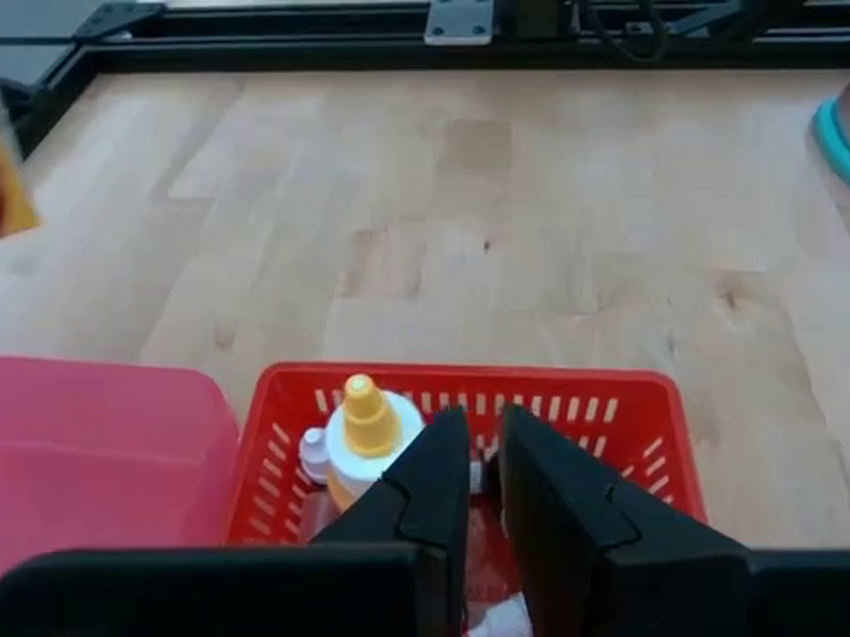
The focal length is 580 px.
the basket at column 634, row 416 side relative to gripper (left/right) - right
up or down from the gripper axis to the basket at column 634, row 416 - down
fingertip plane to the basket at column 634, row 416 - 93 mm
